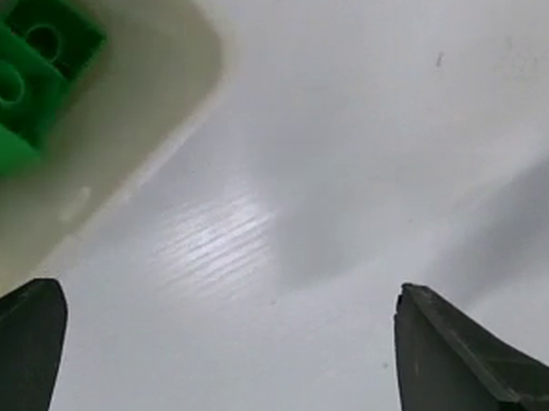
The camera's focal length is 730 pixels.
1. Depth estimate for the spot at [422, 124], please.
The camera is 14.1 inches from the spot at [422, 124].
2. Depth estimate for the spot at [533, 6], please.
The camera is 14.8 inches from the spot at [533, 6].
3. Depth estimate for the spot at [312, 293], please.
The camera is 13.8 inches from the spot at [312, 293].
